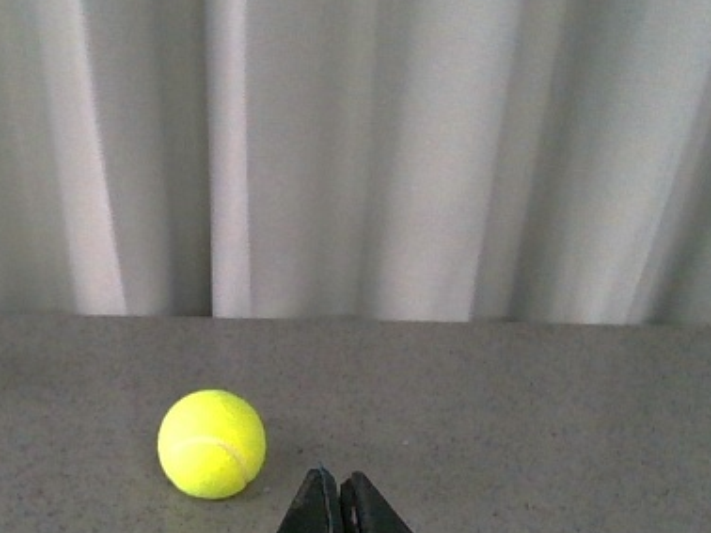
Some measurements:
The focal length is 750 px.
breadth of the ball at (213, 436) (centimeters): 6.6
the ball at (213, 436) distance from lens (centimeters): 44.8
